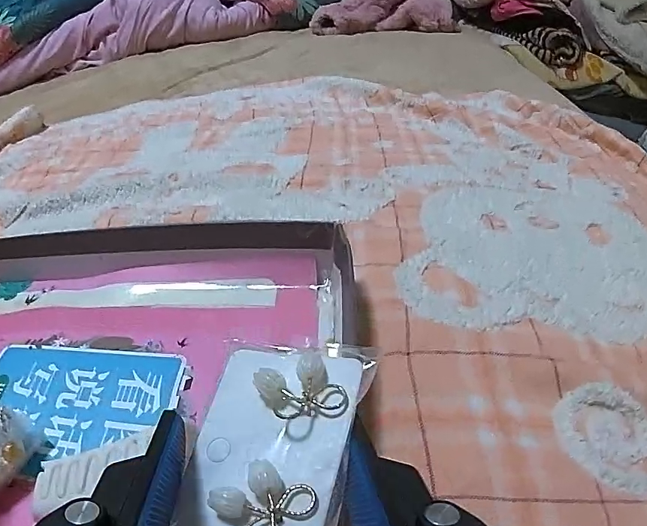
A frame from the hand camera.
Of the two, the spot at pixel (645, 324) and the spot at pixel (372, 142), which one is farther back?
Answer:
the spot at pixel (372, 142)
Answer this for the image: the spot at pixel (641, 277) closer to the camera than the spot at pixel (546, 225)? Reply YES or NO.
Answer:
YES
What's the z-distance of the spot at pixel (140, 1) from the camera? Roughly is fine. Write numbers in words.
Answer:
one hundred sixteen centimetres
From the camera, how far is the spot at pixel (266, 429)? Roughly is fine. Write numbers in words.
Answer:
eleven centimetres
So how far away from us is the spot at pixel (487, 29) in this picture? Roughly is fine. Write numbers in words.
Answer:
one hundred thirty-eight centimetres
